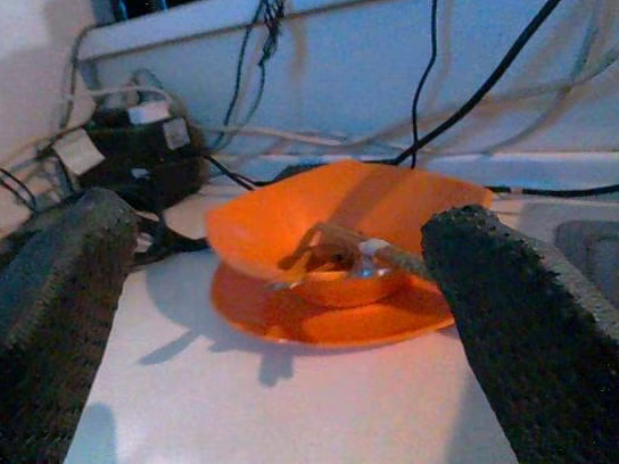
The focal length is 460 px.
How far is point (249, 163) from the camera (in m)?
0.602
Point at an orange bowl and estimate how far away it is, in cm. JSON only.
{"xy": [382, 201], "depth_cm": 39.3}
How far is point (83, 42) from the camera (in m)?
0.693
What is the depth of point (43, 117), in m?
0.683
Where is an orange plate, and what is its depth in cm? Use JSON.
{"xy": [271, 315], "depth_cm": 31.4}
